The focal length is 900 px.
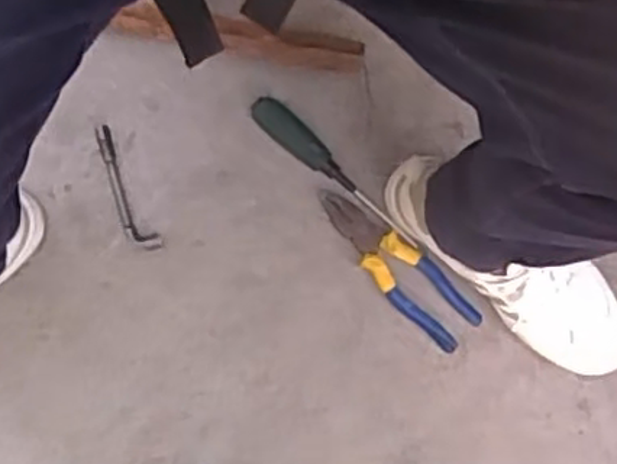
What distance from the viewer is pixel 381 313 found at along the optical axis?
90.6 centimetres

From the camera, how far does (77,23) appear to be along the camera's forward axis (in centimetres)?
50.3

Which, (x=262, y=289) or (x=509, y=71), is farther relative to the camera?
(x=262, y=289)

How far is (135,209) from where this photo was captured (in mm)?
910

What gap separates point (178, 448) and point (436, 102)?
42.7cm

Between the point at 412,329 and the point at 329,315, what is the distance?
82 millimetres

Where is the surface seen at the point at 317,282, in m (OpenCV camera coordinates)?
(0.009, 0.048, 0.911)

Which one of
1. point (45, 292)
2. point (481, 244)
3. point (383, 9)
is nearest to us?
point (383, 9)

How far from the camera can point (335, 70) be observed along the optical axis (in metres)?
0.923

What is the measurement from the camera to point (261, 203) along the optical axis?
36.10 inches

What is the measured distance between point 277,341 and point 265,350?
1.4cm

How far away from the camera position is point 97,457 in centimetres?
88.1

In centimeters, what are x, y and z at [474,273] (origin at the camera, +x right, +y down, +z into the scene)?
(15.0, 3.6, 82.8)

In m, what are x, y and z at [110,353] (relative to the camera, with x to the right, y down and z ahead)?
(-0.191, 0.115, 0.888)

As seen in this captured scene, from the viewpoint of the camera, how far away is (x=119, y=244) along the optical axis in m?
0.904

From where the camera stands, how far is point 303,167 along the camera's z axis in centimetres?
91.3

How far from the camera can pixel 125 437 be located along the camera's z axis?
883 millimetres

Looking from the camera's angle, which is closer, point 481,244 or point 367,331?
point 481,244

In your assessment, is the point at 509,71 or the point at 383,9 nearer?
the point at 509,71

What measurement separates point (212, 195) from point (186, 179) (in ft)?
0.102

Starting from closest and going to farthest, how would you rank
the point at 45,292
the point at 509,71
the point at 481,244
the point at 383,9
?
the point at 509,71 → the point at 383,9 → the point at 481,244 → the point at 45,292

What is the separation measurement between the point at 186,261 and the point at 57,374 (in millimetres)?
161

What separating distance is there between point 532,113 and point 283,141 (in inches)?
18.03
